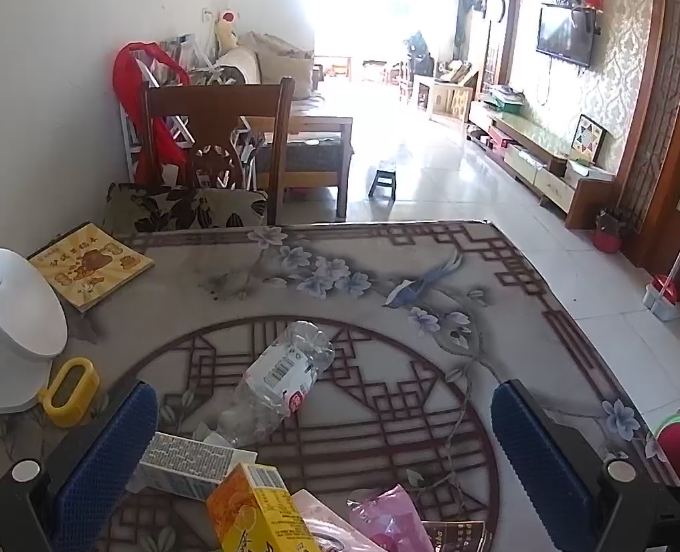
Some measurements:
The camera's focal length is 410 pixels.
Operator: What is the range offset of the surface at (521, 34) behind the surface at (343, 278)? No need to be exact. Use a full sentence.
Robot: Taking the surface at (343, 278) as the reference, the surface at (521, 34) is farther away by 255 cm.
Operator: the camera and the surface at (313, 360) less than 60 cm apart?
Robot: yes
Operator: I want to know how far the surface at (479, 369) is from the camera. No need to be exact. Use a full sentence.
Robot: Measured from the camera, the surface at (479, 369) is 48 cm away.
